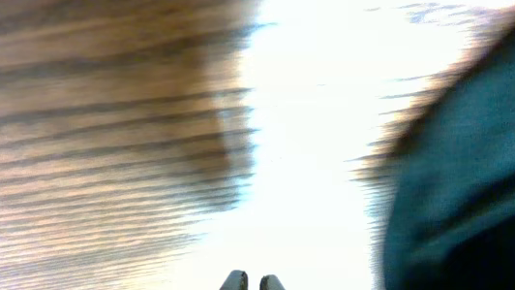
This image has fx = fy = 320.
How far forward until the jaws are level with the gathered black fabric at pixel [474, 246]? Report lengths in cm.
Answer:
Something like 2.2 cm.
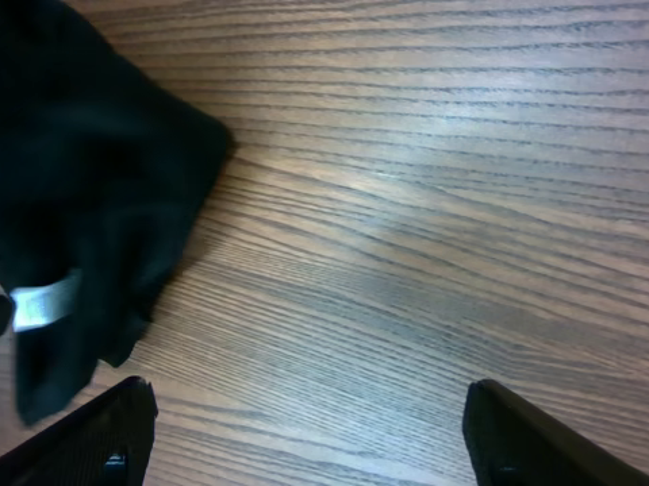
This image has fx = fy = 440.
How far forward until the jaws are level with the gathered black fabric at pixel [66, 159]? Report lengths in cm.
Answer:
Something like 17.2 cm.
